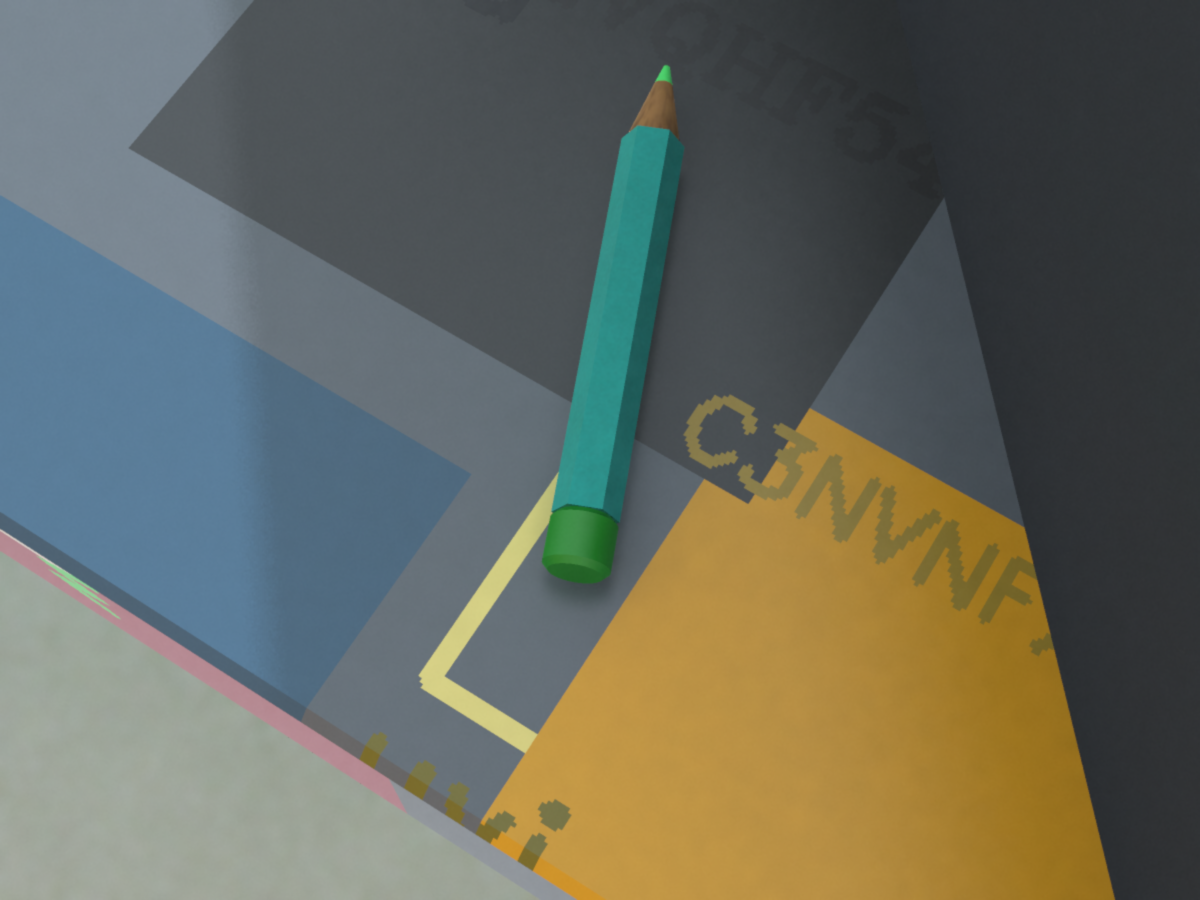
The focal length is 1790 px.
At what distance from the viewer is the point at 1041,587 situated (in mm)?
270

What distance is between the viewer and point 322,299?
11.45 inches

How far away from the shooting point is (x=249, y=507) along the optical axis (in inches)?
10.90

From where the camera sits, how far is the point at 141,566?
0.273 m

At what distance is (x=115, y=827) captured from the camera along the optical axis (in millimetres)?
893

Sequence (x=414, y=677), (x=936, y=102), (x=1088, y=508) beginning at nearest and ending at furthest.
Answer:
(x=1088, y=508)
(x=414, y=677)
(x=936, y=102)

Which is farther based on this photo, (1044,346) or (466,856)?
(466,856)

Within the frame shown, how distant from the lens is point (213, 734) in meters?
0.911

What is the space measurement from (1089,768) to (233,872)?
0.695 metres

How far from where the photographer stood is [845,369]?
285mm

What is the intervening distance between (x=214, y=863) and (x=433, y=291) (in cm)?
65.8

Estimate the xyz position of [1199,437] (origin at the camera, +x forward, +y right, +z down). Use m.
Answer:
(0.200, 0.067, -0.001)

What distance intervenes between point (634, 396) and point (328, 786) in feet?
2.179

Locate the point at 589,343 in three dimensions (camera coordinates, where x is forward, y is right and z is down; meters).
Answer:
(0.279, -0.002, -0.017)

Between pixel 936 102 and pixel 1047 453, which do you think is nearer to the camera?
pixel 1047 453

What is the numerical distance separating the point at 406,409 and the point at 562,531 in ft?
0.119

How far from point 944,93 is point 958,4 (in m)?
0.018

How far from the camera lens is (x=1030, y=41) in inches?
9.53

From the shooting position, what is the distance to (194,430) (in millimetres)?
282

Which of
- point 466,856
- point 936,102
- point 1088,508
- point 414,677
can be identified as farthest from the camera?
point 466,856

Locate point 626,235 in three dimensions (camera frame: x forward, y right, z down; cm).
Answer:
(28.4, 0.4, -3.4)

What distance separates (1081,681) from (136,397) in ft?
0.496

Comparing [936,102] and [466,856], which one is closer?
[936,102]
